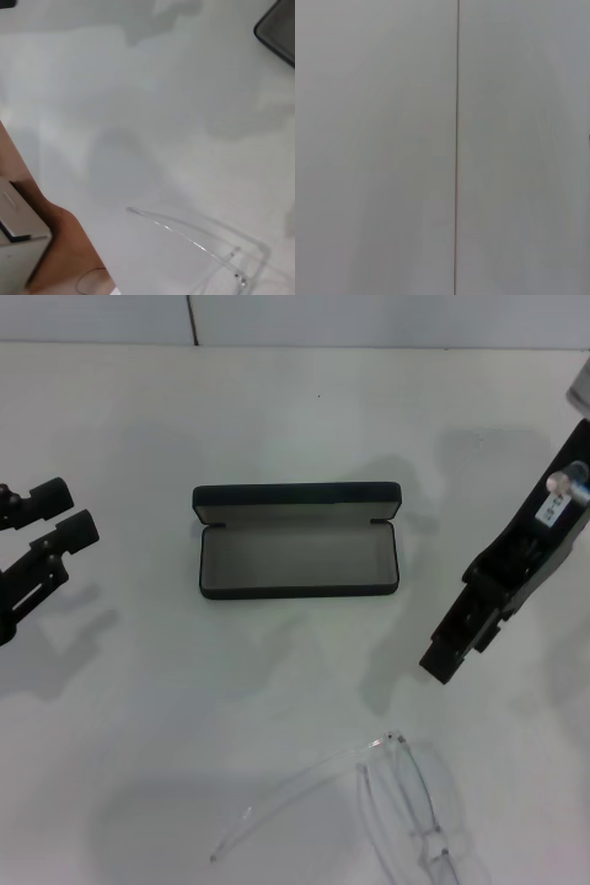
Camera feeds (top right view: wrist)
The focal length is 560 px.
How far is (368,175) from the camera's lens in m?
0.591

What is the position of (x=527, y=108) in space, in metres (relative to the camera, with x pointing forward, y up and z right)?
(0.835, 0.059, 0.126)

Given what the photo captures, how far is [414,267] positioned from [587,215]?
44.6 cm

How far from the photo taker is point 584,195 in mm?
976

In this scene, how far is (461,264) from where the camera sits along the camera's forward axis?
71.2 centimetres

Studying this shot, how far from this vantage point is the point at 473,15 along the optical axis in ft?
2.417

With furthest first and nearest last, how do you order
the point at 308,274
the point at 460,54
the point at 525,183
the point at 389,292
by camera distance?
the point at 525,183 > the point at 460,54 > the point at 389,292 > the point at 308,274

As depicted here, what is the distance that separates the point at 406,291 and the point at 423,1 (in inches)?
13.26

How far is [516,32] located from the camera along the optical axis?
81.6 cm

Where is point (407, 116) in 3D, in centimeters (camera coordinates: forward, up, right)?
(63.8, 3.5, -4.0)

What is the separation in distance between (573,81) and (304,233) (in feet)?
1.901

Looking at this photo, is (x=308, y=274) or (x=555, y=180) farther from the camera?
(x=555, y=180)

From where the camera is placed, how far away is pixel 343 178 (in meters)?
0.565

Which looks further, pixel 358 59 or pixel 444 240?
pixel 444 240

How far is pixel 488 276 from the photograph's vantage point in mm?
755

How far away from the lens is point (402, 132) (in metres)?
0.631

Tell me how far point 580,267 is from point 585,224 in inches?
2.98

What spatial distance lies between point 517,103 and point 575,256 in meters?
0.306

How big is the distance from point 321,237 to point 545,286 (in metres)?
0.446

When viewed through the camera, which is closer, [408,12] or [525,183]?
[408,12]

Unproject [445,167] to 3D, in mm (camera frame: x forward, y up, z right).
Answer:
(689, -25, 3)

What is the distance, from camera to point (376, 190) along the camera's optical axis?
60.0 cm

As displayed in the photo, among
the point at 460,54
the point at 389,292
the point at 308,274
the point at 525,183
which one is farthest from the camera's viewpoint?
the point at 525,183
